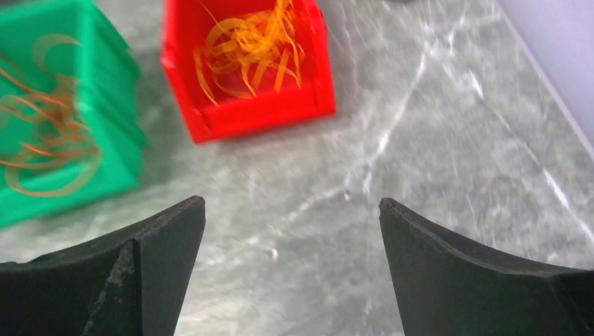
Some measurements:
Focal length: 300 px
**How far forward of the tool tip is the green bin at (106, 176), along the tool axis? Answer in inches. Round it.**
2 inches.

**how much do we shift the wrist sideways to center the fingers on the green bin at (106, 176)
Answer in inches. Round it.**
Left: 6 inches.

